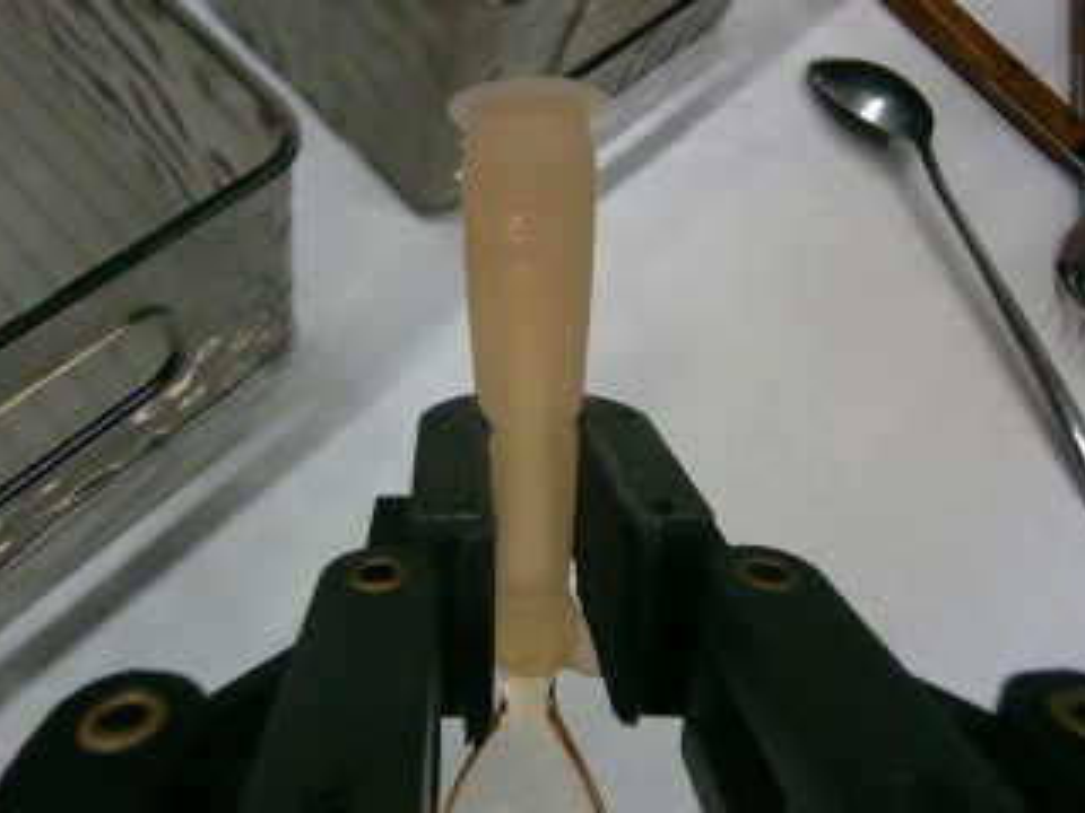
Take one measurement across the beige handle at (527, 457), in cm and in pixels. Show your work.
Real span ~ 6.8 cm
Endpoints: (527, 79), (527, 672)
Apparent span = 672 - 79 = 593 px
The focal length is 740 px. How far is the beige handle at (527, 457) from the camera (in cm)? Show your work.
Distance = focal length * real span / apparent span = 740 * 6.8 / 593 = 8.5 cm
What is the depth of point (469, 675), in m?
0.074
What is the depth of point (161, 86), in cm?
15.3
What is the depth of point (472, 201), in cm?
8.0
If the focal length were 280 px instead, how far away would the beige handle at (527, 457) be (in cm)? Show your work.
Distance = focal length * real span / apparent span = 280 * 6.8 / 593 = 3.2 cm
